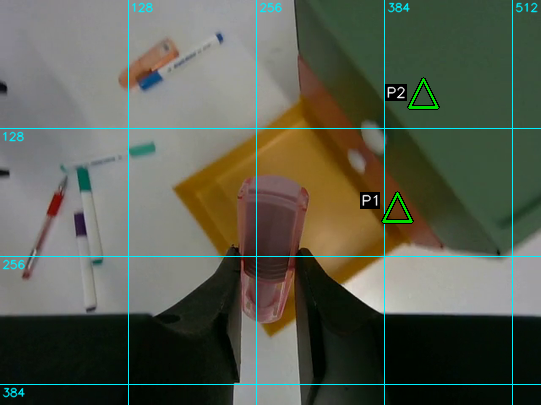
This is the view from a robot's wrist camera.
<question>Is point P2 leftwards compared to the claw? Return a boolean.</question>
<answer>False</answer>
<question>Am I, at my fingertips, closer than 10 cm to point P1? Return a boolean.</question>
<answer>False</answer>
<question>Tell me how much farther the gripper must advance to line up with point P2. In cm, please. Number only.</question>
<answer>8.0</answer>
